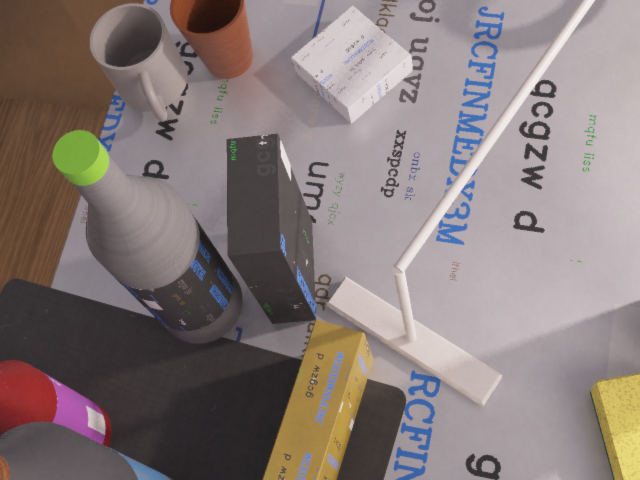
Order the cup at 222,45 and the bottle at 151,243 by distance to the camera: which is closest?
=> The bottle.
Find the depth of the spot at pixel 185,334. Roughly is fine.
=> 822 mm.
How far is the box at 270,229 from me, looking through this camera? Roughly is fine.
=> 689 mm.
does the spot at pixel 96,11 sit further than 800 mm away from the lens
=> Yes.
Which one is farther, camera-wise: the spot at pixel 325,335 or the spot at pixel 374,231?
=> The spot at pixel 374,231.
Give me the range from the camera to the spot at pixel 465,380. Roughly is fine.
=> 790 mm.
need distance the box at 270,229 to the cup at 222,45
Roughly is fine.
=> 264 mm.
